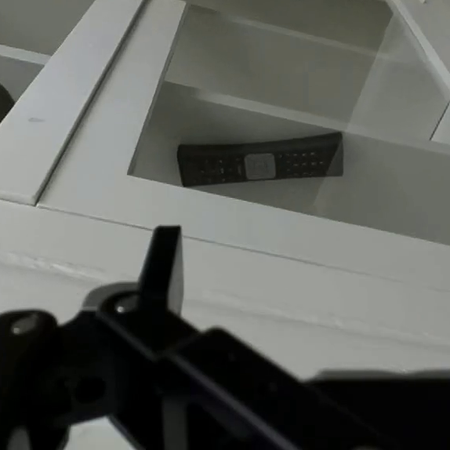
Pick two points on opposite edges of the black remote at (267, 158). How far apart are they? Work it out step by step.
Physical size ≈ 16.2 cm
Opposite edges: (178, 166), (342, 153)
Size in pixels = sqrt((342 - 178)^2 + (166 - 153)^2) = 165 px
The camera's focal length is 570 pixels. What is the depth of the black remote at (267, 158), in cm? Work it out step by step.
Depth = focal length * physical size / size in pixels = 570 * 16.2 / 165 = 56.0 cm
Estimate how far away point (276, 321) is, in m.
0.305
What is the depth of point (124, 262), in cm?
31.8
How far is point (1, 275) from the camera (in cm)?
29.7
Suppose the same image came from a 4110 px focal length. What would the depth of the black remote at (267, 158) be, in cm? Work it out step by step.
Depth = focal length * physical size / size in pixels = 4110 * 16.2 / 165 = 403.5 cm
